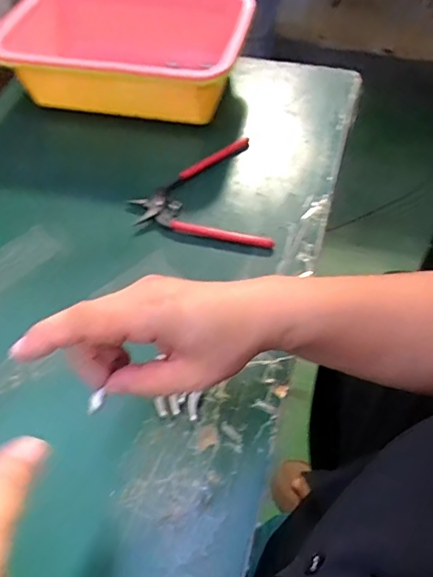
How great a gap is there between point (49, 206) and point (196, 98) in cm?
18.7

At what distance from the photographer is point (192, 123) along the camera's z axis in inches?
21.48

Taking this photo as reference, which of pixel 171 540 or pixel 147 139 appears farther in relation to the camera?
pixel 147 139

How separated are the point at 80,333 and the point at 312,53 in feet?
7.581

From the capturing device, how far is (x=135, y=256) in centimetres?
44.5

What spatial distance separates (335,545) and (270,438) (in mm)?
120

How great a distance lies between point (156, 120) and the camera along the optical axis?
0.555m

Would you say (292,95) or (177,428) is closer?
(177,428)

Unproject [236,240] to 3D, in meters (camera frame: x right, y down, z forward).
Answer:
(0.019, -0.045, 0.446)

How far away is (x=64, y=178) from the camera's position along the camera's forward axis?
49.1 cm

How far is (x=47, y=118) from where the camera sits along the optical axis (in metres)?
0.557

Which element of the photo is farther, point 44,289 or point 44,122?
point 44,122

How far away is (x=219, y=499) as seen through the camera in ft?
1.020

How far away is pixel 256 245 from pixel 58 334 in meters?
0.249

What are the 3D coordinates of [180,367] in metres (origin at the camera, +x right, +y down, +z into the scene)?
(-0.020, 0.044, 0.255)

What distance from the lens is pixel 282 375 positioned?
0.367 metres

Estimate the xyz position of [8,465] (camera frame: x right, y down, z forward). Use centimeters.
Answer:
(-8.6, 7.4, 19.3)

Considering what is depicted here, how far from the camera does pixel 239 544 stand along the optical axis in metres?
0.294

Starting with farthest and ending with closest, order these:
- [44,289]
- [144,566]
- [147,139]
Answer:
1. [147,139]
2. [44,289]
3. [144,566]

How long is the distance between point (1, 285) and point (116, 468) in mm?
203

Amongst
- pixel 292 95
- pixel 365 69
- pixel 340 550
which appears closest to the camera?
pixel 340 550

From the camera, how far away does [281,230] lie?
455 mm

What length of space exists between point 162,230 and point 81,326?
235mm
